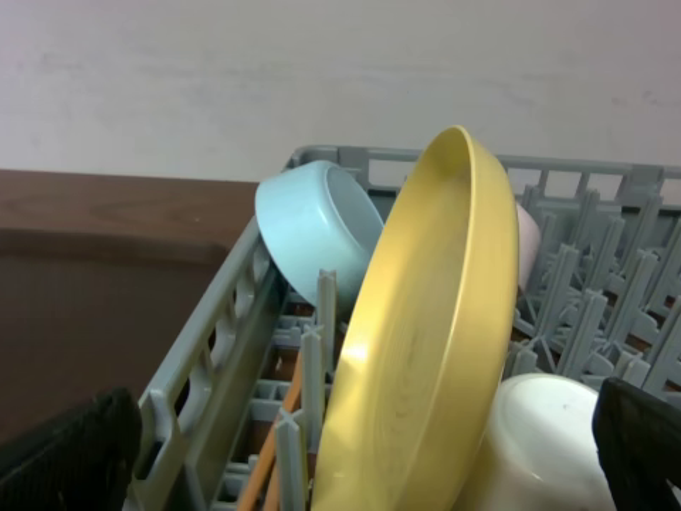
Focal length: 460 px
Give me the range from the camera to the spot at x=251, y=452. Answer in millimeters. 274 mm
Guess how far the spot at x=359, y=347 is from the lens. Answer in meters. 0.275 m
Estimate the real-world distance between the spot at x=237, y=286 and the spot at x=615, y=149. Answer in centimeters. 50.8 cm
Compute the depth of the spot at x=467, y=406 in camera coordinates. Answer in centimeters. 11.3 cm
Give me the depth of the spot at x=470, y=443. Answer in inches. 4.5 in
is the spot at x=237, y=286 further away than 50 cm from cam no
